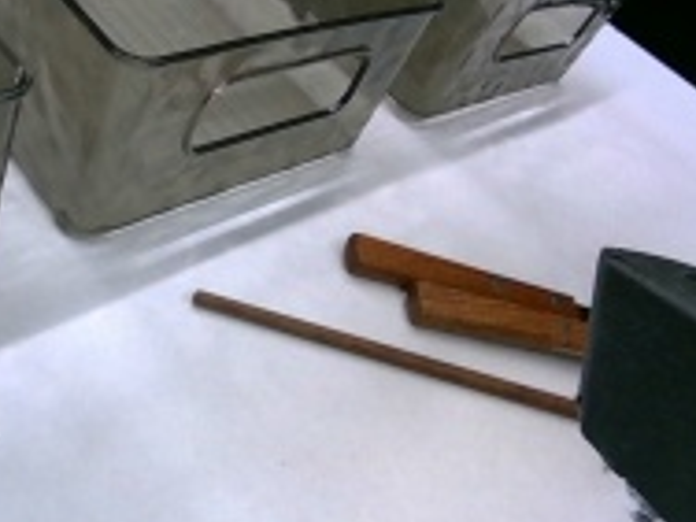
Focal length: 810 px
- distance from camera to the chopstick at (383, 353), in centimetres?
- 28.2 centimetres
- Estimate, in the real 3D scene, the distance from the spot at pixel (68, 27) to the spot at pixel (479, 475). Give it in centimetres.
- 18.8 centimetres
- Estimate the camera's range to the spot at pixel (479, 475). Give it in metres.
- 0.270 metres
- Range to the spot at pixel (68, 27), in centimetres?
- 21.5 centimetres
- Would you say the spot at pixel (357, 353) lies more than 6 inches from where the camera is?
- yes
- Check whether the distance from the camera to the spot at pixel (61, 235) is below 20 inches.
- yes
